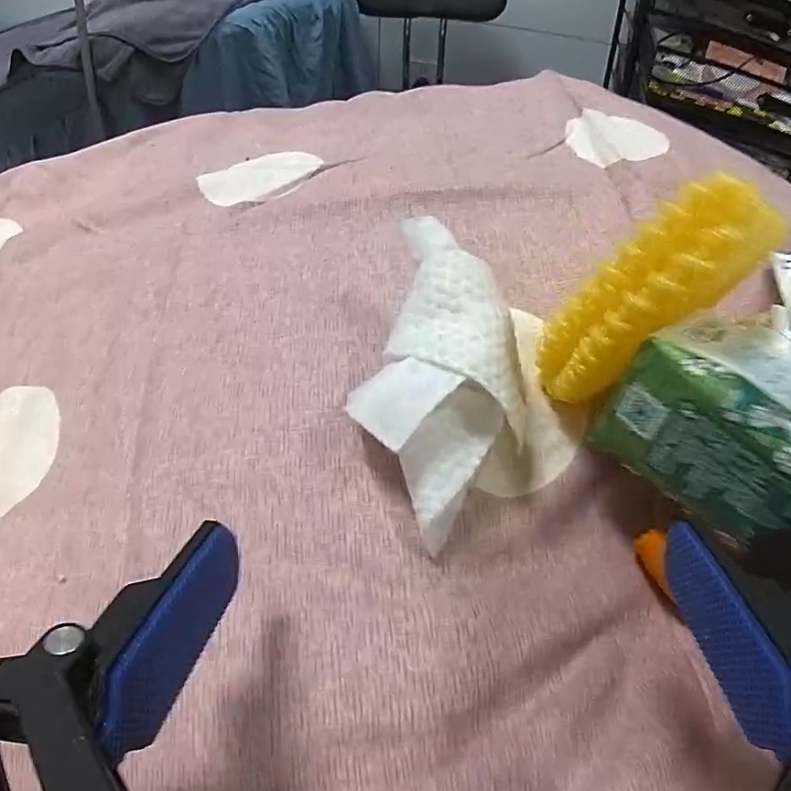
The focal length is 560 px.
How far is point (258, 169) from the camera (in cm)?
27.2
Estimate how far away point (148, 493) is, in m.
0.157
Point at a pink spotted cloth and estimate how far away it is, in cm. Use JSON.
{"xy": [508, 746], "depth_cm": 11.7}
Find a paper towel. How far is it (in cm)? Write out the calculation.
Pixel: (448, 391)
Edge pixels: (381, 371), (526, 415)
Span in the image = sqrt((526 - 381)^2 + (415 - 371)^2) = 152 px
True span ≈ 4.4 cm
Distance from the camera = focal length * true span / span in the image = 560 * 4.4 / 152 = 16.2 cm
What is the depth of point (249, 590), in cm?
13.7
